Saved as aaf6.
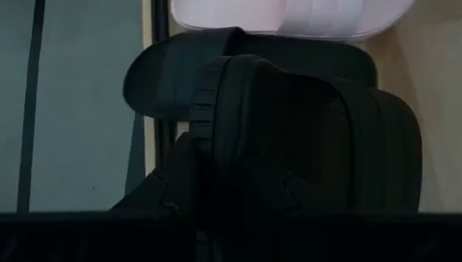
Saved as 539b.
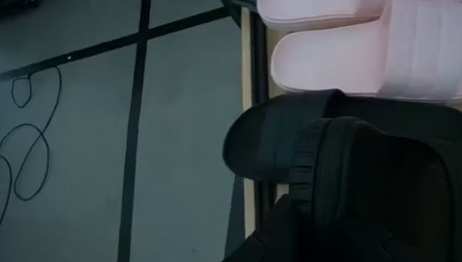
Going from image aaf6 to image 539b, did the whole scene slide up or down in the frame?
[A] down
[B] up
A
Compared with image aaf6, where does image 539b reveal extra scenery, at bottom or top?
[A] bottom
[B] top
B
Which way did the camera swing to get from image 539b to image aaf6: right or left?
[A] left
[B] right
B
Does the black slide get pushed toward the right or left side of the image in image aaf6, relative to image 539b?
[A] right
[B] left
B
